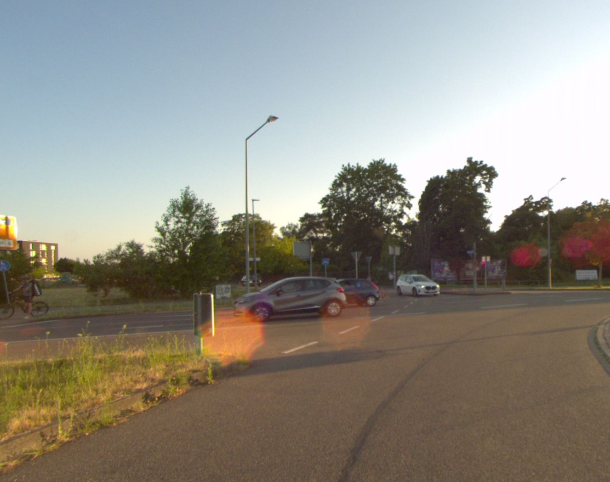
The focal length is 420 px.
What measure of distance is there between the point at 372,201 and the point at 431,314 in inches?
2067

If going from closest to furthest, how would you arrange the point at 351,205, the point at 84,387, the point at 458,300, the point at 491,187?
the point at 84,387 < the point at 458,300 < the point at 491,187 < the point at 351,205

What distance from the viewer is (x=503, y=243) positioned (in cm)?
5967

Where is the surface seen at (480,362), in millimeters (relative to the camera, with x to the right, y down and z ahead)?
(3156, 2177, 6909)

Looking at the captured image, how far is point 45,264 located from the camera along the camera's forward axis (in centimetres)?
3100

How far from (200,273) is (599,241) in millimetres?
35590

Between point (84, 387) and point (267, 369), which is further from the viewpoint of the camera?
point (267, 369)

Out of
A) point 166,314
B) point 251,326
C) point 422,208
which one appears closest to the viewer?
point 251,326

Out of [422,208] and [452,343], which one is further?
[422,208]

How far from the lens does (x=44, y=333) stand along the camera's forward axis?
16245 millimetres

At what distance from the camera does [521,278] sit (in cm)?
5017

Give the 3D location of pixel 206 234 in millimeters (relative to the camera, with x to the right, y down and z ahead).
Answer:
(-6415, -386, 32060)

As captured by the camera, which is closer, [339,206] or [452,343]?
[452,343]

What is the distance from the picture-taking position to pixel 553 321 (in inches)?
457

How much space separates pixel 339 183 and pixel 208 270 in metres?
40.7

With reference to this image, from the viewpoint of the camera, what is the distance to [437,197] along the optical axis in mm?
54120

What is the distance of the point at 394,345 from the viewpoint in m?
9.30

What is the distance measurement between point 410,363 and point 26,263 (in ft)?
95.0

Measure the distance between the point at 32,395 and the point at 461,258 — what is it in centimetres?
4803

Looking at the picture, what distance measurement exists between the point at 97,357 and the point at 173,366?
1.36 meters

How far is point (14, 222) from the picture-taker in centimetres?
2340

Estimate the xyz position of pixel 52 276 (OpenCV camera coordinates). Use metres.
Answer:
(-33.61, 5.35, 68.07)

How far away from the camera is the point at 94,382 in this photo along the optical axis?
261 inches
